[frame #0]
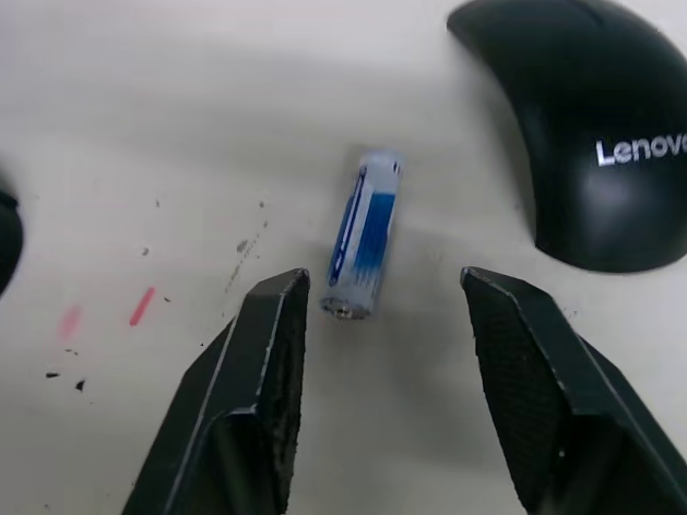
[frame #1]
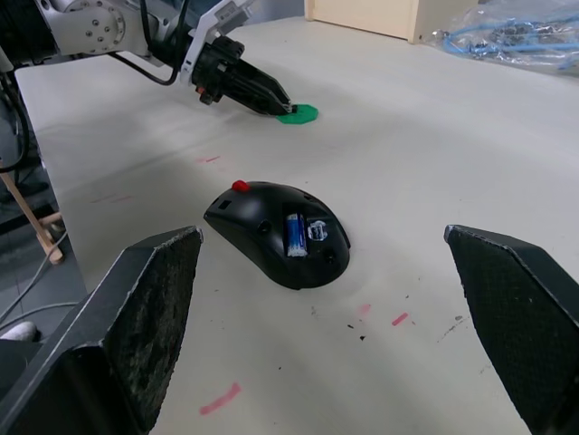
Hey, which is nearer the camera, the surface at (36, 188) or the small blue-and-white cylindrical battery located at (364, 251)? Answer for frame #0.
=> Looking at the surface at (36, 188) and the small blue-and-white cylindrical battery located at (364, 251), the camera sits closer to the small blue-and-white cylindrical battery located at (364, 251).
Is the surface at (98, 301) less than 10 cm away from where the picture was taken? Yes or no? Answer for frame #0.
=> No.
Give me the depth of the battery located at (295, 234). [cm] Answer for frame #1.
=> Judging by eye, the battery located at (295, 234) is 21.7 cm from the camera.
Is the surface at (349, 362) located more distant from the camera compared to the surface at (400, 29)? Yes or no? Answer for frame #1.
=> No.
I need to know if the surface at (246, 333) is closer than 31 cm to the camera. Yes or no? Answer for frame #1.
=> Yes.
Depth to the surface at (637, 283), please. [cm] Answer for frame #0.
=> In camera coordinates, the surface at (637, 283) has a depth of 12.1 cm.
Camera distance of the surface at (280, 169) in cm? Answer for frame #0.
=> The surface at (280, 169) is at a depth of 13.9 cm.
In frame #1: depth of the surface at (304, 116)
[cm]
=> From where the picture was taken, the surface at (304, 116) is about 39.1 cm away.
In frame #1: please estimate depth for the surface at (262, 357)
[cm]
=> The surface at (262, 357) lies at roughly 18.0 cm from the camera.
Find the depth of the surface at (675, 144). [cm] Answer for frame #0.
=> The estimated depth of the surface at (675, 144) from the camera is 11.1 cm.
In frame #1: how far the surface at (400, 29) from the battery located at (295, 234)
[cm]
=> Between the surface at (400, 29) and the battery located at (295, 234), the distance is 59.8 cm.
